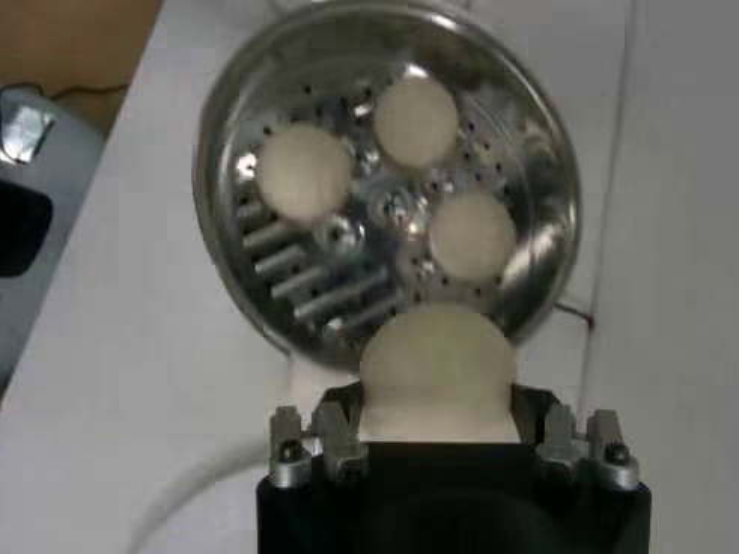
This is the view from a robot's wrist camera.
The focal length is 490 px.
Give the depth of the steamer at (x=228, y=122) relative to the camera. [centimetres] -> about 38.4 centimetres
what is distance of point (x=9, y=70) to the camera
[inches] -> about 49.6 inches
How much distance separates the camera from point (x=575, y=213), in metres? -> about 0.379 metres
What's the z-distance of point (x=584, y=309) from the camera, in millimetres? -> about 604 millimetres
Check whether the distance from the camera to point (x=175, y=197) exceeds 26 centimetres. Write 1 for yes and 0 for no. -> 1
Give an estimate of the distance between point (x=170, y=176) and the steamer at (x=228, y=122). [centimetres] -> about 19.9 centimetres
